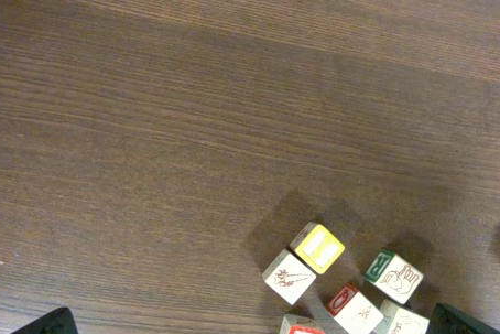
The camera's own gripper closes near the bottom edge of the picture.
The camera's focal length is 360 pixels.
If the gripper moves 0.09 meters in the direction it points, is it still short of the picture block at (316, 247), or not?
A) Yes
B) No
A
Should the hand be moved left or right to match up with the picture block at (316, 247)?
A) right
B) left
A
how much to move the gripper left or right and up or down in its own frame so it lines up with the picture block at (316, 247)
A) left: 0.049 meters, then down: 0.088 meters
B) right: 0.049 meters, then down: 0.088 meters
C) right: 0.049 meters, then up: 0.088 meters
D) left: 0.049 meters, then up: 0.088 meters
B
